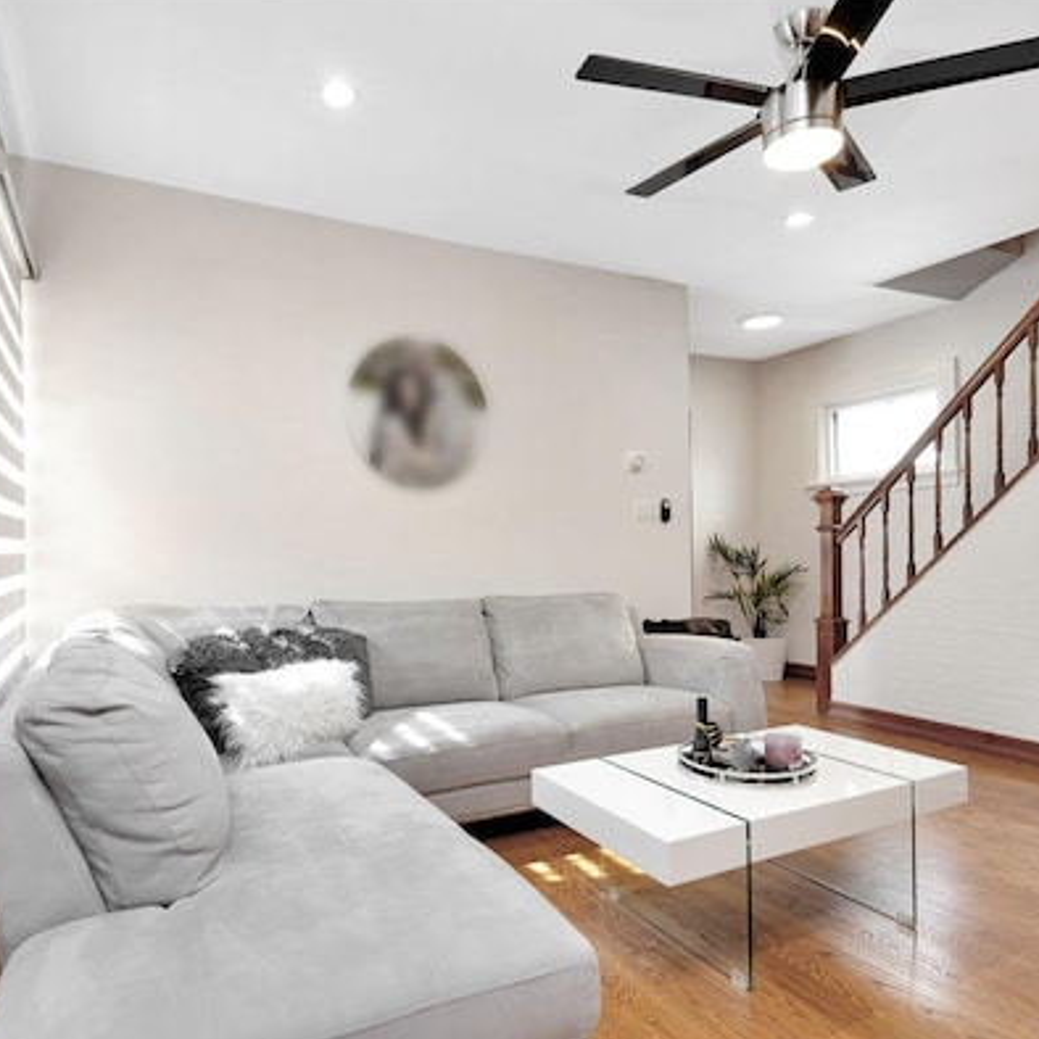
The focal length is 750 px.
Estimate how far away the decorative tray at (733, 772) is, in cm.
205.5
